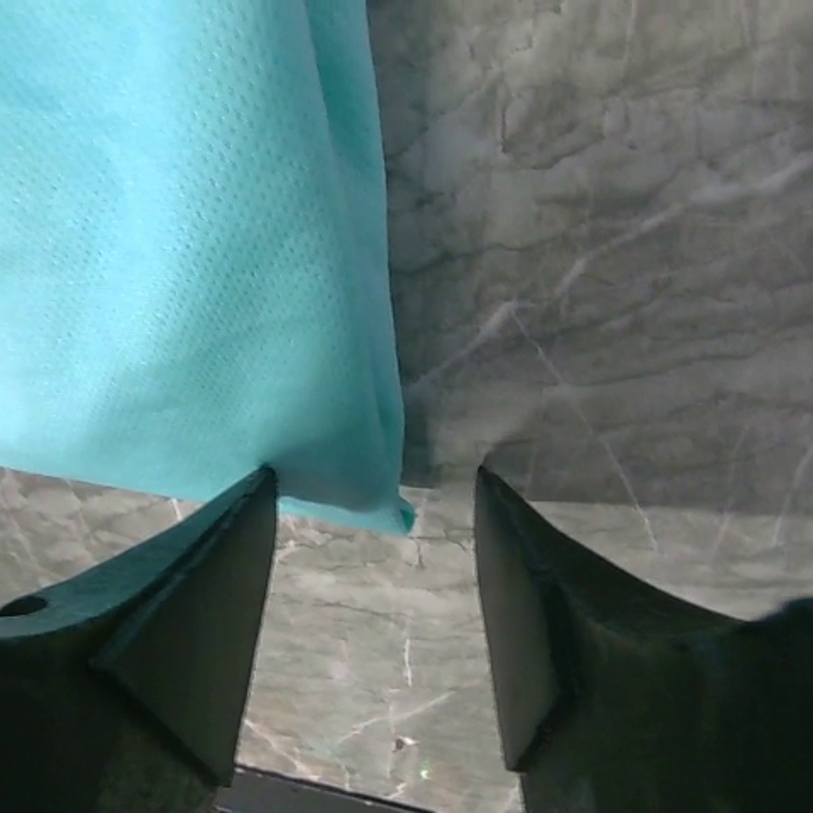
Query: Determine the left-right offset of the teal cloth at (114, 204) from the fingertips. Measure in millimetres. No need to be exact. Leave out the unit. Use signs: + is left.
Result: +42
Query: After going 40 mm forward, am I still short of the teal cloth? (Y/N)
Result: N
